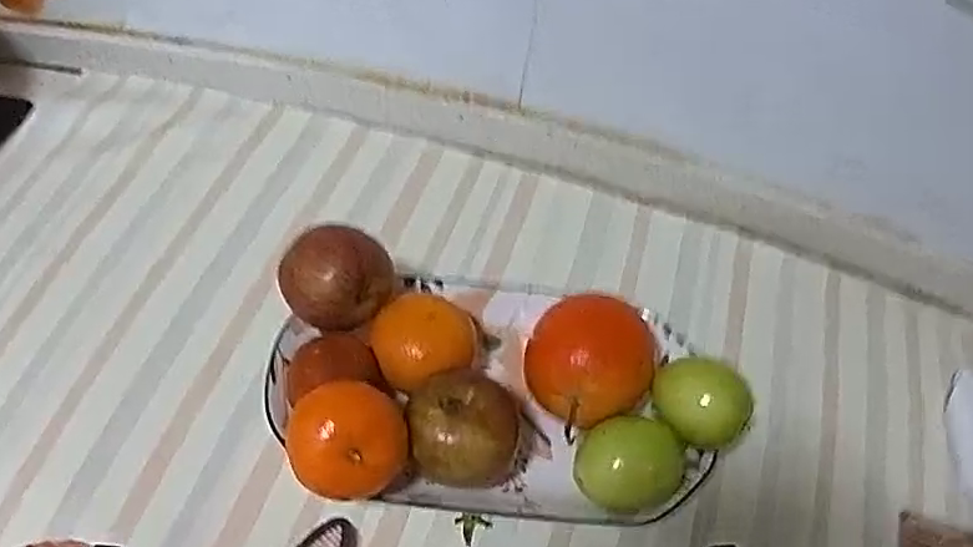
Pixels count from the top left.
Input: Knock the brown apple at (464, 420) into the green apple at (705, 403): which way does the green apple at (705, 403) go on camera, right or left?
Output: right
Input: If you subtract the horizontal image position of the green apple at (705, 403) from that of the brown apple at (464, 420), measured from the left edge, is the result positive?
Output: no
